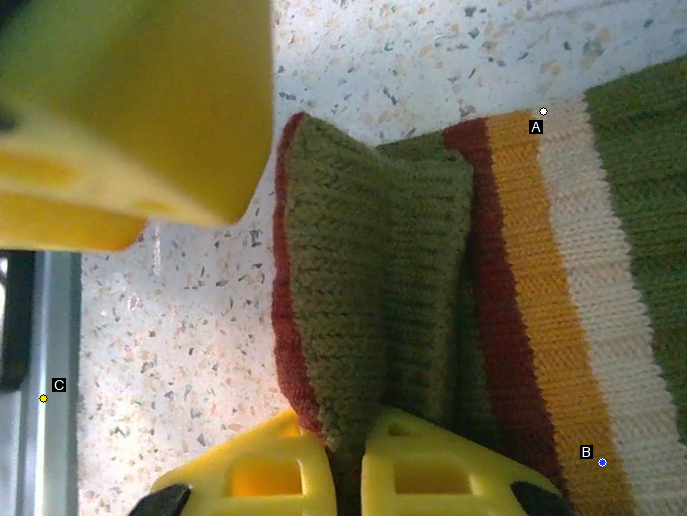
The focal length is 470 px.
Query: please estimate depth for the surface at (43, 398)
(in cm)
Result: 17.7 cm
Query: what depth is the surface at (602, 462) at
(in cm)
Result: 7.5 cm
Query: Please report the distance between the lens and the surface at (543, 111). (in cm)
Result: 8.9 cm
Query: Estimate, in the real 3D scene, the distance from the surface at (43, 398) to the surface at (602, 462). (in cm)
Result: 18.9 cm
